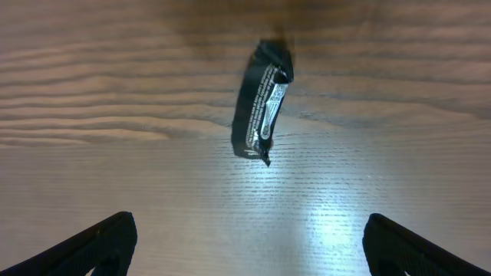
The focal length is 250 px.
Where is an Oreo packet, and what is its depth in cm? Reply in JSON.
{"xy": [268, 77], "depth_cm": 15.3}
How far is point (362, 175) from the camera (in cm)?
18.9
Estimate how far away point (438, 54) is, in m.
0.154
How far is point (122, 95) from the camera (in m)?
0.194
